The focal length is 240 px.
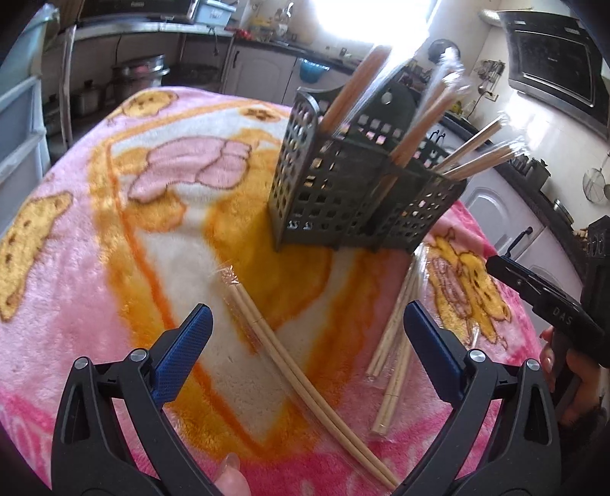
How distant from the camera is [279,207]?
20.0cm

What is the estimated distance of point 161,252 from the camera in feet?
0.529

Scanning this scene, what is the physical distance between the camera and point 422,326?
8.9 cm

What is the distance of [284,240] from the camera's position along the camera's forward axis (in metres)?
0.203

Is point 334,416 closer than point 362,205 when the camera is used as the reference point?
Yes

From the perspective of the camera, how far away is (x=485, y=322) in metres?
0.228

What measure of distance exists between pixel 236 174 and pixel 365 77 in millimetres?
199

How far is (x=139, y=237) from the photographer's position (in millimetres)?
162

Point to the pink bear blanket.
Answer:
(57,313)

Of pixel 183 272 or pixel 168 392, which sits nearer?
pixel 168 392

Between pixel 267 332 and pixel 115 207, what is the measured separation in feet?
0.605

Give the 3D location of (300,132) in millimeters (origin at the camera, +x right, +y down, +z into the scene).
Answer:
(-3, -81, 158)

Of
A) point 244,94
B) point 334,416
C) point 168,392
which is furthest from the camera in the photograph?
point 244,94

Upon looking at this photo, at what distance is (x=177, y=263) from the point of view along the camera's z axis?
161mm

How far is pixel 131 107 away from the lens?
1.054ft

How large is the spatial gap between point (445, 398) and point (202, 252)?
0.596ft

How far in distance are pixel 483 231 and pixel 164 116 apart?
0.931 m

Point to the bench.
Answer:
(76, 267)

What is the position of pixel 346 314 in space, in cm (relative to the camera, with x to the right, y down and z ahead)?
(3.4, 5.6, 18.1)
